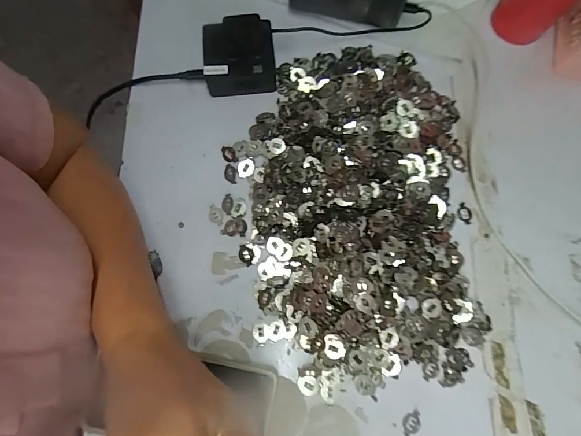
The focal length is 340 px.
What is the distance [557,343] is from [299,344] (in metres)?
0.250

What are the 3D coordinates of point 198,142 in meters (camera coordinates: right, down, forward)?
(-0.103, -0.084, 0.378)

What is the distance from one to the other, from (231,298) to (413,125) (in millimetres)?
265

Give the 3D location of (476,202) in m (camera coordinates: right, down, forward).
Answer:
(0.197, -0.017, 0.371)

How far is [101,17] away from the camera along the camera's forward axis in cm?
134.2

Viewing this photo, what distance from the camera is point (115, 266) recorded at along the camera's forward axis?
11.43 inches

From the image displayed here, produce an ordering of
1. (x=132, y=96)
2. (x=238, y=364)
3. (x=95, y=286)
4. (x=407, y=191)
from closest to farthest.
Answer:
1. (x=95, y=286)
2. (x=238, y=364)
3. (x=407, y=191)
4. (x=132, y=96)

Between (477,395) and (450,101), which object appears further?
(450,101)

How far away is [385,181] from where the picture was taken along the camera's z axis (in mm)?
342

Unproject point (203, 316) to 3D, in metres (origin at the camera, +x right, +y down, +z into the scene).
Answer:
(-0.086, 0.096, 0.338)

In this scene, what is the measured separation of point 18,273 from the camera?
0.679ft

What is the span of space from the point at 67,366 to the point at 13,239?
0.369ft

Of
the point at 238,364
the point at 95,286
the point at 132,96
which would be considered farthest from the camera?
the point at 132,96

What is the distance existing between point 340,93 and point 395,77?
72mm

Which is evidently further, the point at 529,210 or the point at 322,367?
the point at 529,210

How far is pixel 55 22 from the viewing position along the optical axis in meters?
1.407

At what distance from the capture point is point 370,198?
33.5cm

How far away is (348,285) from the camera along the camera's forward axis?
32.0 cm

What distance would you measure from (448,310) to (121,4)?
58.87 inches

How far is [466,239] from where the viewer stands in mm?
360

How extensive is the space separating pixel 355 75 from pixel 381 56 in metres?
0.055

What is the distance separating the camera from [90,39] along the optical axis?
1.409 meters

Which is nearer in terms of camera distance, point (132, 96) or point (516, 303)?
point (516, 303)
